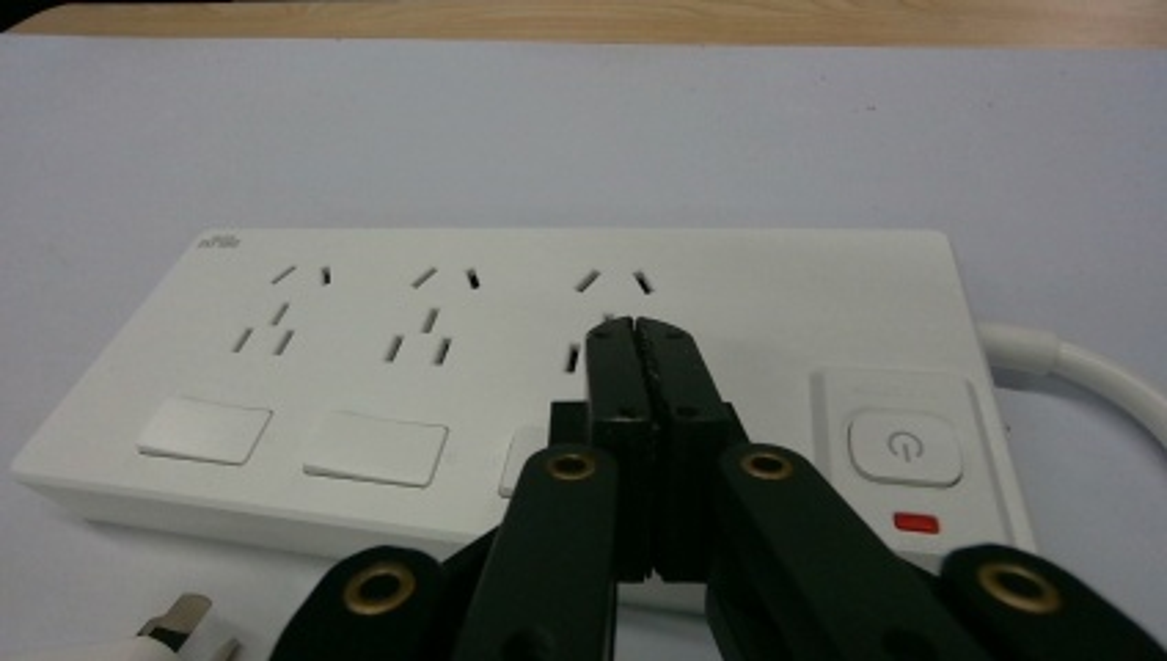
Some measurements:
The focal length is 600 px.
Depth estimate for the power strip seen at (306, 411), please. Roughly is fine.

About 13 centimeters from the camera.

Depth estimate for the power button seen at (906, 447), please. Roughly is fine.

About 11 centimeters from the camera.

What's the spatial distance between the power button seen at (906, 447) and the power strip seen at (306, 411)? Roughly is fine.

About 12 centimeters.

